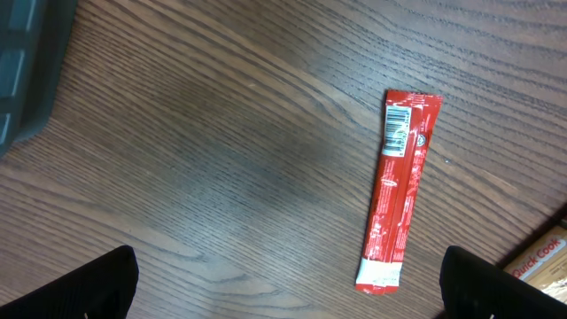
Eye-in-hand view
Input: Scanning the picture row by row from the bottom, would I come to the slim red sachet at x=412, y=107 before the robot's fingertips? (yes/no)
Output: no
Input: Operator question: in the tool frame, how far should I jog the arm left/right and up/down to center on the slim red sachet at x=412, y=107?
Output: 84 millimeters to the right, 21 millimeters up
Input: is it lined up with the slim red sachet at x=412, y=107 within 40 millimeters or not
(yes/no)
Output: no
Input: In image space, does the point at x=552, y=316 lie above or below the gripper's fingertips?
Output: below
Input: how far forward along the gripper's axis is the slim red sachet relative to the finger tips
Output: about 113 millimeters
